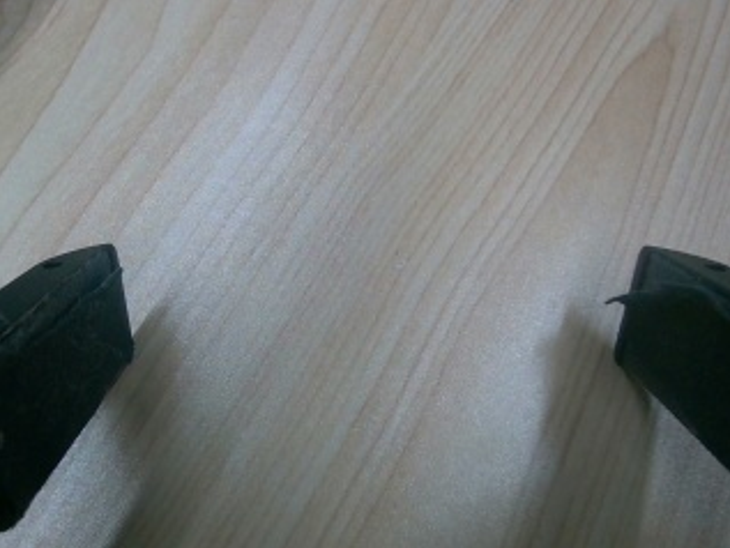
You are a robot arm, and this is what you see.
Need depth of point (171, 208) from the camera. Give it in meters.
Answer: 0.105 meters
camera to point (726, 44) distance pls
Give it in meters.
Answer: 0.131 meters
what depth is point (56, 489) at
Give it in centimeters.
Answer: 8.3 centimeters
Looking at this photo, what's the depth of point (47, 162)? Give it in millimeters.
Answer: 107 millimeters
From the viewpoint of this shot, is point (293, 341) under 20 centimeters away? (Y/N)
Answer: Y
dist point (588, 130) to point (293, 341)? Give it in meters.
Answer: 0.083 meters
